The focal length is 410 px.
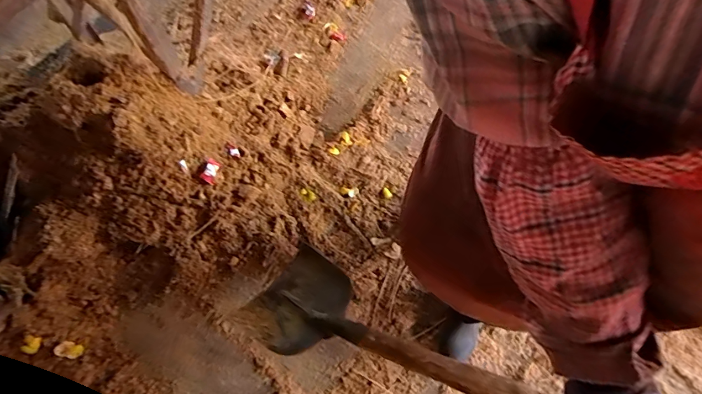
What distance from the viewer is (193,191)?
1206mm

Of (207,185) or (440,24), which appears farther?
(207,185)

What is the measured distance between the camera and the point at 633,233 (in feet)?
1.03

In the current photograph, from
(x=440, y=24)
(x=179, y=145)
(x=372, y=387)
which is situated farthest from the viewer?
(x=179, y=145)

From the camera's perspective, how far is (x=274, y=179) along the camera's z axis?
1.30m

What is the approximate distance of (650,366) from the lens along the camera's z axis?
0.35m

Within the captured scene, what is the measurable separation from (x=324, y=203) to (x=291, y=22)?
87.6 centimetres

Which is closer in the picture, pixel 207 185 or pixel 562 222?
pixel 562 222

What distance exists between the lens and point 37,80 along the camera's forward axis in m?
1.70

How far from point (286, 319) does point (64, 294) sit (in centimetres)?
65.0

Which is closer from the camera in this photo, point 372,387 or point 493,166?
point 493,166

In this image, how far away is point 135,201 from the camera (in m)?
1.17

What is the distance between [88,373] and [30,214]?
47.6 cm

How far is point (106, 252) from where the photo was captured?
3.921ft

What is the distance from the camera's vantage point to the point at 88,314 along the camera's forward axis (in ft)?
3.77

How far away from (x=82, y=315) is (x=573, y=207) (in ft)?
4.18

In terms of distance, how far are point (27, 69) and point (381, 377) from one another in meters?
1.88

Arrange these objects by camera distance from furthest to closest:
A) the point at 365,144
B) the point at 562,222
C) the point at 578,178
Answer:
the point at 365,144 → the point at 562,222 → the point at 578,178

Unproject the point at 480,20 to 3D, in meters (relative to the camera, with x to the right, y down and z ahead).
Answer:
(0.061, -0.084, 0.196)

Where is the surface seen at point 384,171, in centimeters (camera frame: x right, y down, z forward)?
(11.0, -8.3, 135.8)

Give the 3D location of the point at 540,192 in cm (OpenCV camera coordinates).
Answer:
(13.2, -0.3, 28.6)

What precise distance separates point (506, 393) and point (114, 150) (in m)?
1.15

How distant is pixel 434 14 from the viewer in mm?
229
